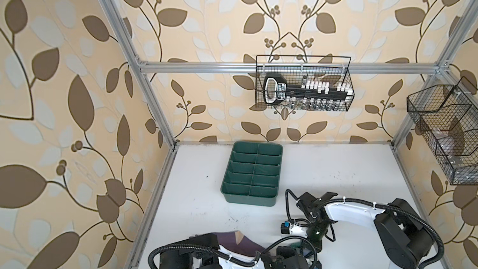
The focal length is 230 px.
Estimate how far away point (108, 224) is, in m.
0.80
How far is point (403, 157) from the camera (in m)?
1.22
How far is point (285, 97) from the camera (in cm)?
87.2
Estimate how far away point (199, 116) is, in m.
1.13
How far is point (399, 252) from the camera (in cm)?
48.1
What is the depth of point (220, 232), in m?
0.92
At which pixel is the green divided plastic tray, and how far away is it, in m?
(250, 178), 1.006 m
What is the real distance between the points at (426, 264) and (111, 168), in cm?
95.6
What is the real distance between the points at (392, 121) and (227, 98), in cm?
81.3
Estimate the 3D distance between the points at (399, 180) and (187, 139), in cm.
107.7
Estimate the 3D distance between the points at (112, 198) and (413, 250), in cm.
90.7
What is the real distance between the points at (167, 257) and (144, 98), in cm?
80.8
